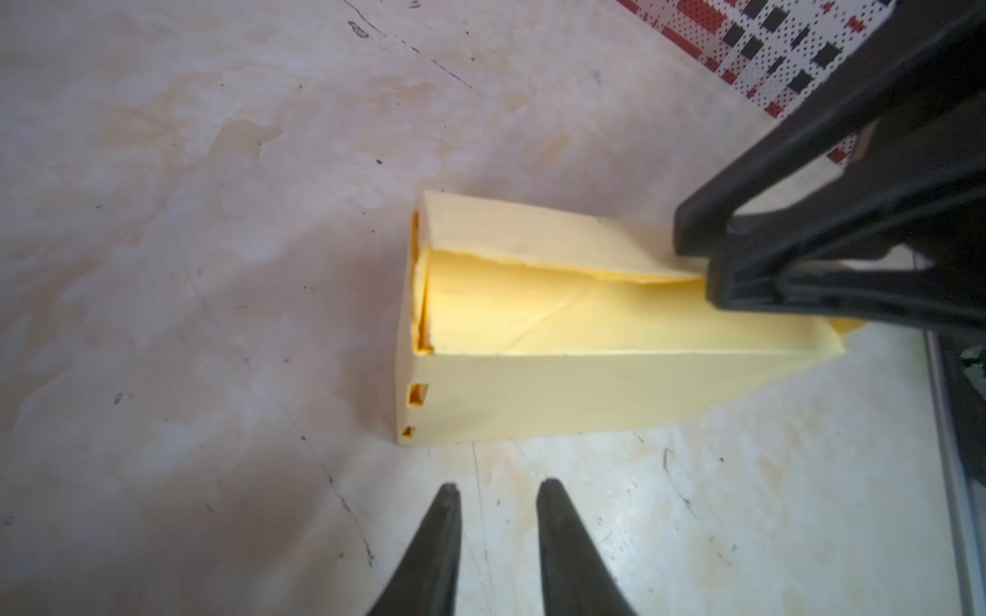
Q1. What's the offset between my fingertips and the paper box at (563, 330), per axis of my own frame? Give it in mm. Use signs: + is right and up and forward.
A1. [17, 41, 17]

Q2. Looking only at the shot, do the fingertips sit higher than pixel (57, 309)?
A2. no

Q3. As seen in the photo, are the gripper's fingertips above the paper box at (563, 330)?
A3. no

